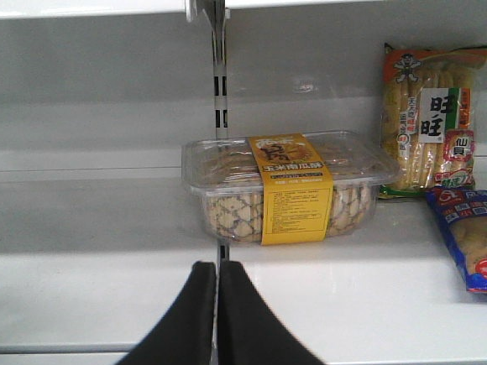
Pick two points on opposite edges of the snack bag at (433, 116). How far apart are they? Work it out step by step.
Actual size ≈ 17.8 cm
Opposite edges: (431, 187), (435, 50)
Apparent size = sqrt((435 - 431)^2 + (187 - 50)^2) = 137 px
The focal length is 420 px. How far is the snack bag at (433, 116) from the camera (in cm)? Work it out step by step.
Distance = focal length * actual size / apparent size = 420 * 17.8 / 137 = 54.6 cm
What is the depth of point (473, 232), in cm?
43.9
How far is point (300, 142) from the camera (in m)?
0.527
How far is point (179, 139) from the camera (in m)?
0.647
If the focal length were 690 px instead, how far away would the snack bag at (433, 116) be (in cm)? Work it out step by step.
Distance = focal length * actual size / apparent size = 690 * 17.8 / 137 = 89.6 cm
